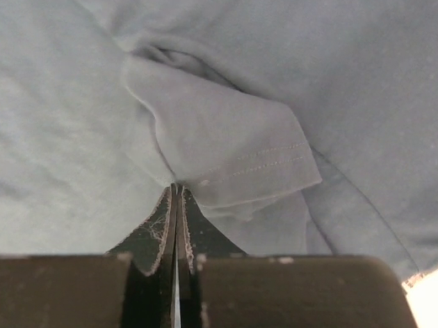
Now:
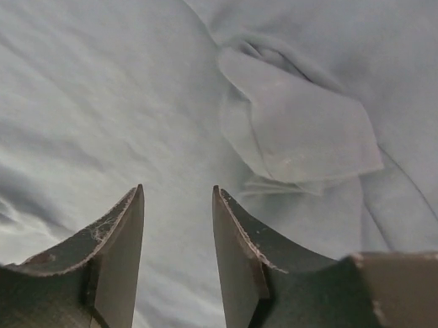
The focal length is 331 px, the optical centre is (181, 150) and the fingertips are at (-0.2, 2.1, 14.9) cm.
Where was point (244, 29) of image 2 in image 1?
[149, 32]
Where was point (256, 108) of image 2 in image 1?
[160, 122]
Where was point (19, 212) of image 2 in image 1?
out of view
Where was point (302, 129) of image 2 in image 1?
[220, 143]
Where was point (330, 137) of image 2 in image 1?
[256, 151]
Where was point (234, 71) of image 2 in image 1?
[135, 81]
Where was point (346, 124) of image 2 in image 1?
[275, 134]
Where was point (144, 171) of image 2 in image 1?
[66, 198]
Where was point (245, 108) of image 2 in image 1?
[148, 124]
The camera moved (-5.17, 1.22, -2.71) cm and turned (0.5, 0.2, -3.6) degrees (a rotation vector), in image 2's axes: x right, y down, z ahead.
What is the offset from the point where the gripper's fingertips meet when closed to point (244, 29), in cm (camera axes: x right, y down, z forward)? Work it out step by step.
In image 1: (149, 32)
Lens distortion: small
With the camera's turn undone = (149, 32) rotated by (-0.5, -0.2, 3.6) degrees = (155, 33)
Shift in x = 155 - 244 = -89 px
Pixels from centre = 155 - 181 = -26 px
Depth = (focal length * move right - pixels from centre * move ahead) / shift = (331 * (-5.17) - (-26) * (-2.71)) / (-89) = (-1711.27 - 70.46) / (-89) = -1781.73 / (-89) = 20.0 cm
Right of the camera = (x - centre x) * depth / focal length = (244 - 181) * 20.0 / 331 = 3.8 cm
Down from the camera = (y - centre y) * depth / focal length = (29 - 150) * 20.0 / 331 = -7.3 cm
From the fingertips = (right, down, depth) - fingertips = (3.8, -7.3, 20.0) - (-0.2, 2.1, 14.9) = (4.0, -9.4, 5.1) cm
Is that point where the fingertips would close? no
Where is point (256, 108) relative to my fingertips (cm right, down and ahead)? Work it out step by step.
In image 1: (160, 122)
Lens distortion: small
With the camera's turn undone = (160, 122) rotated by (-0.5, -0.2, 3.6) degrees = (161, 124)
Shift in x = 161 - 256 = -95 px
Pixels from centre = 161 - 181 = -20 px
Depth = (focal length * move right - pixels from centre * move ahead) / shift = (331 * (-5.17) - (-20) * (-2.71)) / (-95) = (-1711.27 - 54.2) / (-95) = -1765.47 / (-95) = 18.6 cm
Right of the camera = (x - centre x) * depth / focal length = (256 - 181) * 18.6 / 331 = 4.2 cm
Down from the camera = (y - centre y) * depth / focal length = (108 - 150) * 18.6 / 331 = -2.4 cm
From the fingertips = (right, down, depth) - fingertips = (4.2, -2.4, 18.6) - (-0.2, 2.1, 14.9) = (4.4, -4.5, 3.7) cm
Is that point where the fingertips would close? no
